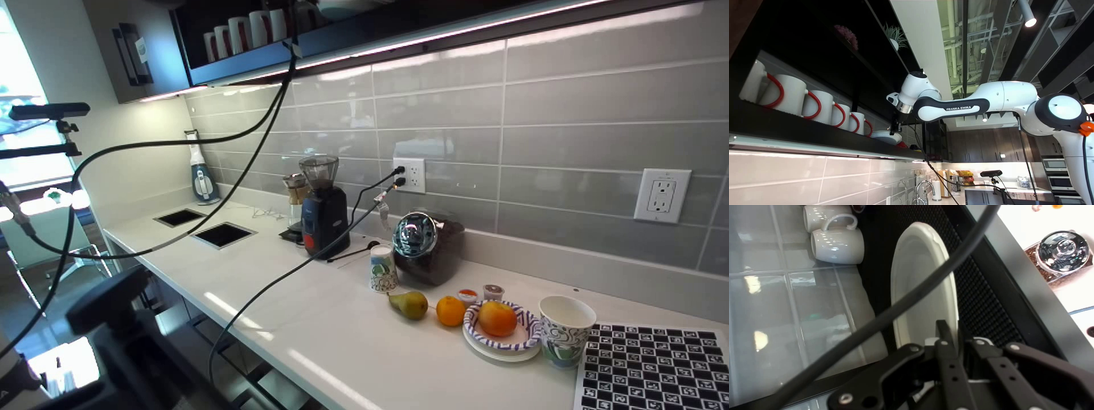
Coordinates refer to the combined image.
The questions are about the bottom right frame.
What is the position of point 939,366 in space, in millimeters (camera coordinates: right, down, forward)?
(12, 27, 98)

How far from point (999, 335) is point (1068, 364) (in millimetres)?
96

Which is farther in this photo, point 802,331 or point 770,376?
point 802,331

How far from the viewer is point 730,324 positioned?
385 millimetres

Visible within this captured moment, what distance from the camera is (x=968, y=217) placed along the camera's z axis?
8.30 inches

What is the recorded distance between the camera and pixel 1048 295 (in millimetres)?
189

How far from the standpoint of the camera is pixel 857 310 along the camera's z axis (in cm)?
48.2

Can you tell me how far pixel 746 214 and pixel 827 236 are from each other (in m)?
0.225

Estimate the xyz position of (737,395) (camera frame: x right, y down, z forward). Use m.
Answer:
(-0.291, 0.143, 0.347)

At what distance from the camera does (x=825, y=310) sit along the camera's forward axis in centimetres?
45.5

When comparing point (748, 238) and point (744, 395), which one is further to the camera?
point (748, 238)

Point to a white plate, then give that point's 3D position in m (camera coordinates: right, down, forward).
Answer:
(915, 264), at (0.003, -0.049, 0.231)

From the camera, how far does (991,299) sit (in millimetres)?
201

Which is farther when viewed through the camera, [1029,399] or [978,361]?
[978,361]

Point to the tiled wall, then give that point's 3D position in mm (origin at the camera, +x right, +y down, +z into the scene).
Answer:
(817,298), at (-210, -22, 461)

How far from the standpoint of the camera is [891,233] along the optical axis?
35.7 cm

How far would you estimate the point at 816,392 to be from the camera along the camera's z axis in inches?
14.22

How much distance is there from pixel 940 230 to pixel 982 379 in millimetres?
193

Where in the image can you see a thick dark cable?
[900, 304]

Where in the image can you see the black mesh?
(980, 296)

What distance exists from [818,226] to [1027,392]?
49.6cm
